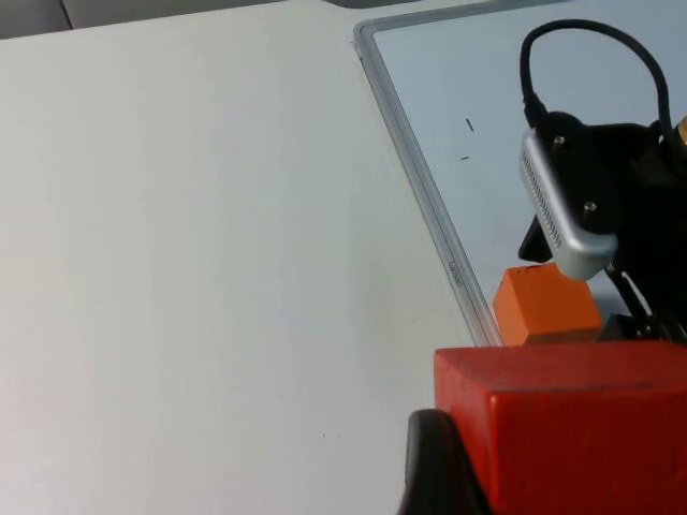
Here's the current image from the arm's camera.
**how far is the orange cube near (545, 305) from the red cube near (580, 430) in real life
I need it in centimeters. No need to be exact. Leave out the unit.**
34

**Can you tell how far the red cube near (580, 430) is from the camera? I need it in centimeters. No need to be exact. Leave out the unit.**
9

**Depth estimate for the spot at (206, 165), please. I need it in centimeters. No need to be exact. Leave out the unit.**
55

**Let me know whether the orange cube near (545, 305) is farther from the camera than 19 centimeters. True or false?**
true

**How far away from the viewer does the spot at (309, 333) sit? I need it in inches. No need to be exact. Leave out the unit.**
18

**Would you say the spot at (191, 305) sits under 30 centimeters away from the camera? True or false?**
false

